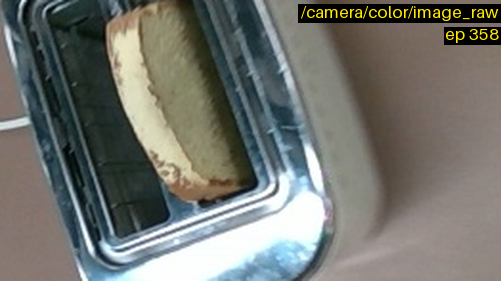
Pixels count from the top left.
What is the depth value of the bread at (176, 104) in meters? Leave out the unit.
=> 0.366
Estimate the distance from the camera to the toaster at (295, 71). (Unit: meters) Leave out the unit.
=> 0.376
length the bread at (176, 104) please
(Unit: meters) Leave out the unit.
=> 0.103
